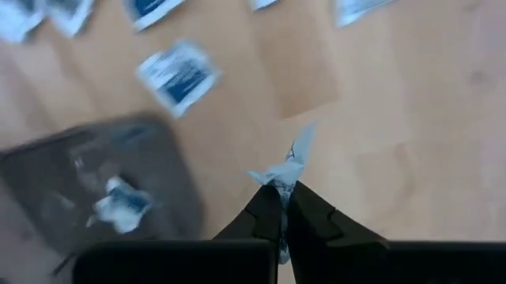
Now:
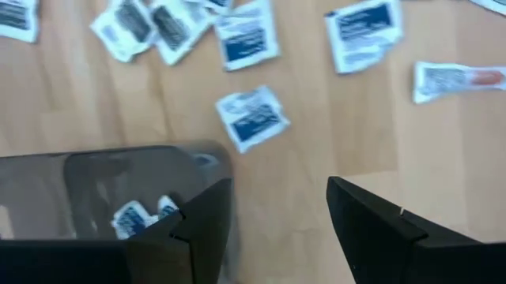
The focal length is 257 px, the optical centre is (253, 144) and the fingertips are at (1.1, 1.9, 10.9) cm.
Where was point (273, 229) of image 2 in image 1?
[232, 184]
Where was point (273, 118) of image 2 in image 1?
[202, 72]
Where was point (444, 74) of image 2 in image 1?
out of view
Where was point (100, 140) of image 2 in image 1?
[27, 135]
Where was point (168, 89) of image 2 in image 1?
[82, 65]
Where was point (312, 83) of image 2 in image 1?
[232, 24]
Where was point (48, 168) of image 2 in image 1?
out of view
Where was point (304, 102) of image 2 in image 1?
[230, 48]
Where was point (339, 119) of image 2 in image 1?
[269, 59]
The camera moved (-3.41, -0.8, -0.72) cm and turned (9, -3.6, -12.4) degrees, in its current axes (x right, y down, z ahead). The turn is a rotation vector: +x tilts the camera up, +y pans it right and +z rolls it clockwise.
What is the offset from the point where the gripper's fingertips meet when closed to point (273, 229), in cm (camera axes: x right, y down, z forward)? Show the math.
In image 1: (232, 184)
Lens distortion: small
Without the rotation = (232, 184) rotated by (-9, 3.6, 12.4) degrees = (235, 222)
Shift in x = 235 - 273 = -38 px
Pixels from centre = 235 - 253 = -18 px
Depth = (focal length * move right - pixels from centre * move ahead) / shift = (257 * (-3.41) - (-18) * (-0.72)) / (-38) = (-876.37 - 12.96) / (-38) = -889.33 / (-38) = 23.4 cm
Right of the camera: about 1.9 cm
Down from the camera: about 7.9 cm
From the fingertips = (right, down, depth) - fingertips = (1.9, 7.9, 23.4) - (1.1, 1.9, 10.9) = (0.8, 6.0, 12.5) cm
Is that point where the fingertips would close? no
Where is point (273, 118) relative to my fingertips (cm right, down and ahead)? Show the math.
In image 1: (202, 72)
Lens distortion: small
Without the rotation = (202, 72) rotated by (-9, 3.6, 12.4) degrees = (232, 107)
Shift in x = 232 - 273 = -41 px
Pixels from centre = 232 - 253 = -21 px
Depth = (focal length * move right - pixels from centre * move ahead) / shift = (257 * (-3.41) - (-21) * (-0.72)) / (-41) = (-876.37 - 15.12) / (-41) = -891.49 / (-41) = 21.7 cm
Right of the camera = (x - centre x) * depth / focal length = (273 - 253) * 21.7 / 257 = 1.7 cm
Down from the camera = (y - centre y) * depth / focal length = (118 - 144) * 21.7 / 257 = -2.2 cm
From the fingertips = (right, down, depth) - fingertips = (1.7, -2.2, 21.7) - (1.1, 1.9, 10.9) = (0.6, -4.1, 10.8) cm
Is that point where the fingertips would close? no
